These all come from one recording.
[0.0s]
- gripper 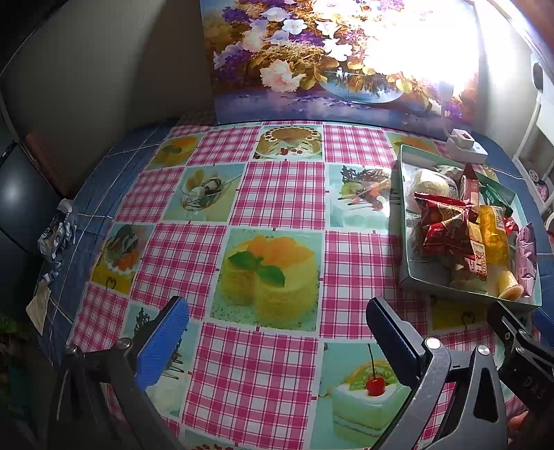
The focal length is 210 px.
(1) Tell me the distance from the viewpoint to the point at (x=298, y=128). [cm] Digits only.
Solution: 37.1
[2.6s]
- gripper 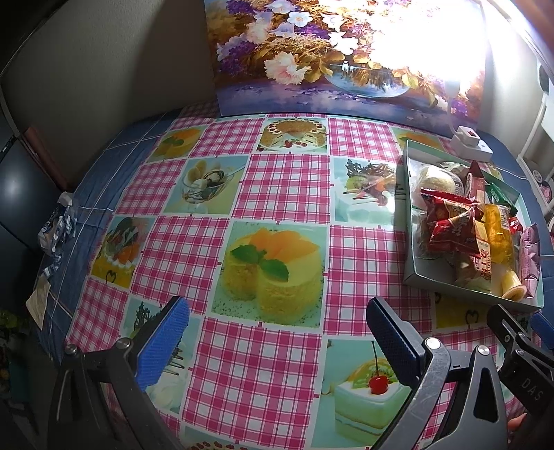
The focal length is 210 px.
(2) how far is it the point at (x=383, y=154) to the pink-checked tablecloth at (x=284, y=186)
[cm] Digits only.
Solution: 17.8
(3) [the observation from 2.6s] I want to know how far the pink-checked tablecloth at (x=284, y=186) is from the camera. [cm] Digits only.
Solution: 28.2
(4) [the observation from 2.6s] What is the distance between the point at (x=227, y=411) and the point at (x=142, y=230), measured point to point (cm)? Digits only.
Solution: 27.2
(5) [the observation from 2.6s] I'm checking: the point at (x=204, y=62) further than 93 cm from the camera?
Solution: No
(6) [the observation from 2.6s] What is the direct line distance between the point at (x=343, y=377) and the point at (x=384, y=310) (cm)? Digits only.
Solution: 12.7
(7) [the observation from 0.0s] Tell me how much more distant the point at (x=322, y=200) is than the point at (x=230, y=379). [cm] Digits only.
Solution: 10.0
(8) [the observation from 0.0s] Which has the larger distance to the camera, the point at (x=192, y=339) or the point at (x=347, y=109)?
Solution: point at (x=347, y=109)
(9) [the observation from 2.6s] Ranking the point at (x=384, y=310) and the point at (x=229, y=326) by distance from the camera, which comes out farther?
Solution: point at (x=229, y=326)
